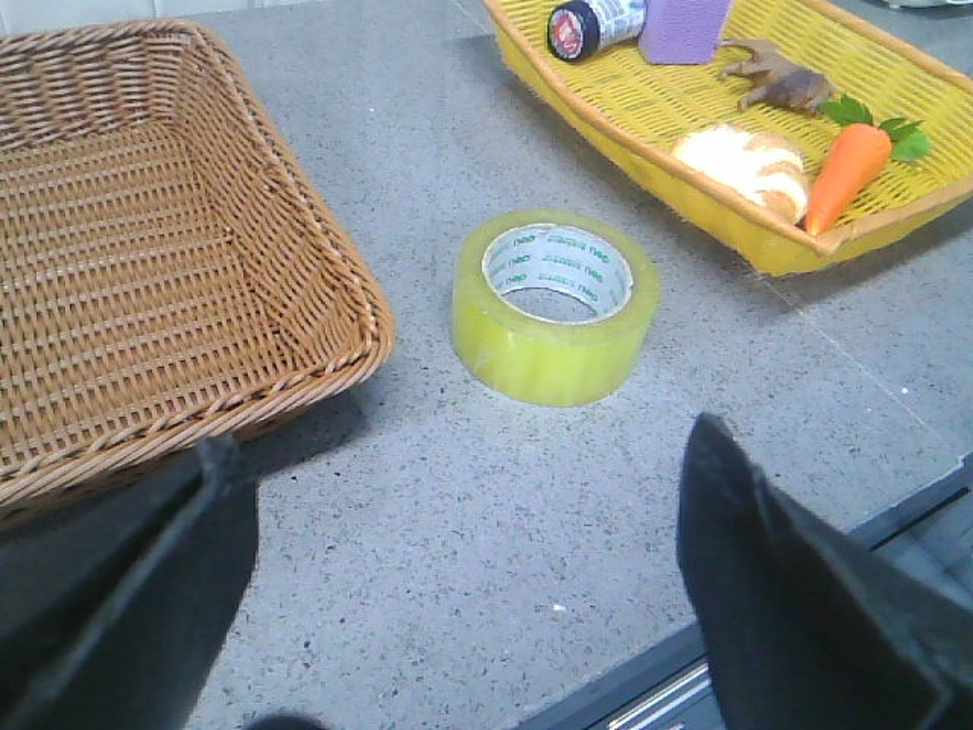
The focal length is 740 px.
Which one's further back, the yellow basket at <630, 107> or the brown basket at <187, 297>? the yellow basket
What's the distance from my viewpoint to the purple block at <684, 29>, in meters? approximately 0.644 meters
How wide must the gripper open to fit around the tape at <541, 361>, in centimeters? approximately 10.3 centimeters
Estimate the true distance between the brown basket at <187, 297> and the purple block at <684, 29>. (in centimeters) approximately 47.4 centimeters
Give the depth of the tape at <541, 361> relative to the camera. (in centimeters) approximately 37.3 centimeters
